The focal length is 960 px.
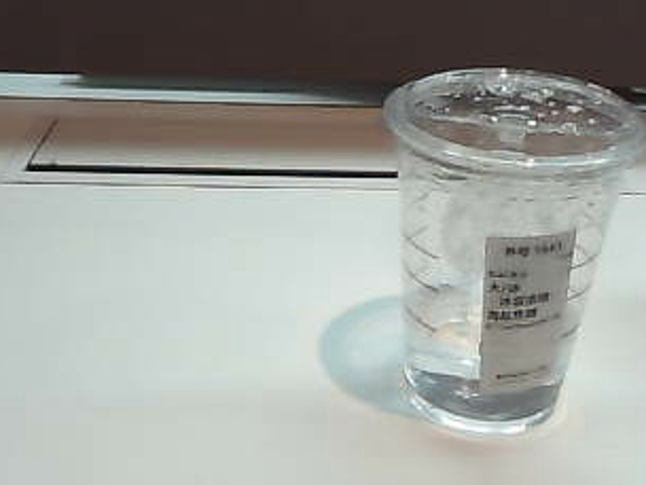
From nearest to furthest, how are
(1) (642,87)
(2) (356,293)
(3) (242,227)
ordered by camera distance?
(2) (356,293)
(3) (242,227)
(1) (642,87)

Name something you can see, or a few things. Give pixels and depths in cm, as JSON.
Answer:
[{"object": "cup", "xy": [511, 257], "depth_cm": 33.1}]

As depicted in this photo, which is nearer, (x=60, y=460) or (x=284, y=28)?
(x=60, y=460)

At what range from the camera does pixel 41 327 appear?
1.477 feet

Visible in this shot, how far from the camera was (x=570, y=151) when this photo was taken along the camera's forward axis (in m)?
0.329

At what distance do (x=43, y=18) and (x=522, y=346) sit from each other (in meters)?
0.485

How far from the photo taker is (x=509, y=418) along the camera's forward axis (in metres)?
0.377

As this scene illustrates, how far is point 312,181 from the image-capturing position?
0.616 meters

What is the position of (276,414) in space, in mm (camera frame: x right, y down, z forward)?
(-19, 71, 392)

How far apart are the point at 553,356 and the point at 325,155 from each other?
0.319 metres

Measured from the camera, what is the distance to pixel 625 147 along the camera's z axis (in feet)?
1.063

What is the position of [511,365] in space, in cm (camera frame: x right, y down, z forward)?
(7.1, 4.6, 35.8)

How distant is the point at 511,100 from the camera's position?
14.20 inches

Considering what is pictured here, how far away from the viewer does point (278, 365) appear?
0.425m

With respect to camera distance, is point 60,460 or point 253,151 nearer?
point 60,460

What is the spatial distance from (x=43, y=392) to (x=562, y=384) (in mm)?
222

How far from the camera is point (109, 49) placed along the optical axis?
2.340 feet

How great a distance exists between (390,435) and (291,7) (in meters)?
0.404
